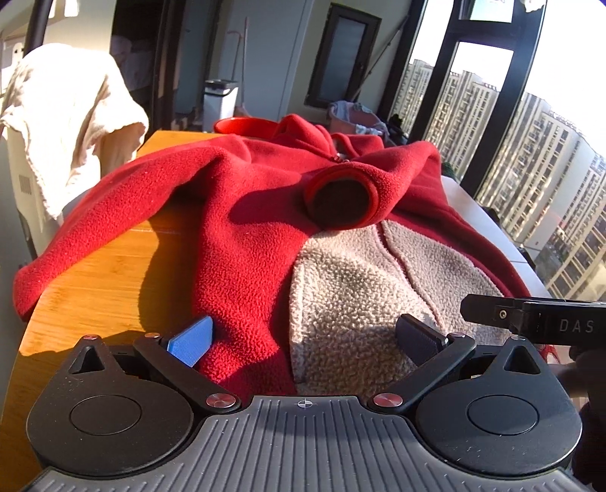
In the depth comparison of the spot at pixel x=468, y=43 and the spot at pixel x=295, y=88, the closer one is the spot at pixel x=468, y=43.
In the depth comparison of the spot at pixel x=501, y=158 and the spot at pixel x=473, y=421, the closer one is the spot at pixel x=473, y=421.
In the depth comparison of the spot at pixel x=209, y=279 and the spot at pixel x=438, y=130, the closer one is the spot at pixel x=209, y=279.
The spot at pixel x=161, y=293 lies at roughly 18.4 centimetres from the camera.
